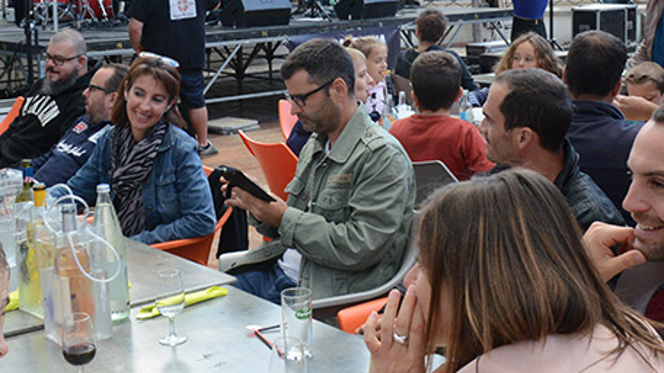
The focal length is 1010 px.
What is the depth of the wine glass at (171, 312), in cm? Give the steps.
Edges: (169, 269), (172, 346)
Real size: about 22.3 cm
Apparent size = sqrt((172 - 169)^2 + (346 - 269)^2) = 77 px
Distance from the camera = focal length * real size / apparent size = 1010 * 22.3 / 77 = 292.5 cm
